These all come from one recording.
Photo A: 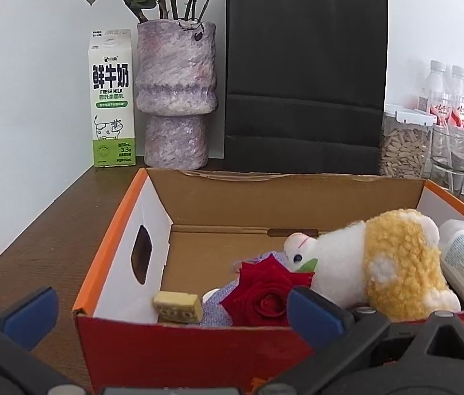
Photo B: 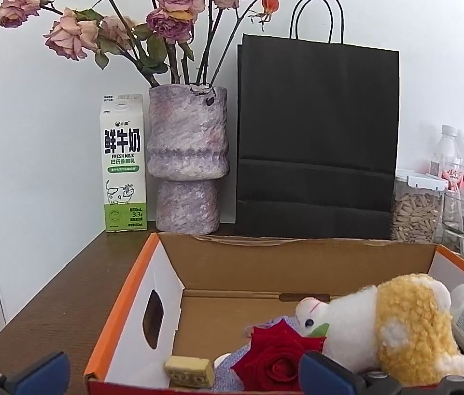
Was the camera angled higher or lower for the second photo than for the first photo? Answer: Higher.
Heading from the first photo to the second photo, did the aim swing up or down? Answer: Up.
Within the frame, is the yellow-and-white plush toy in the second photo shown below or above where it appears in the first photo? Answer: Below.
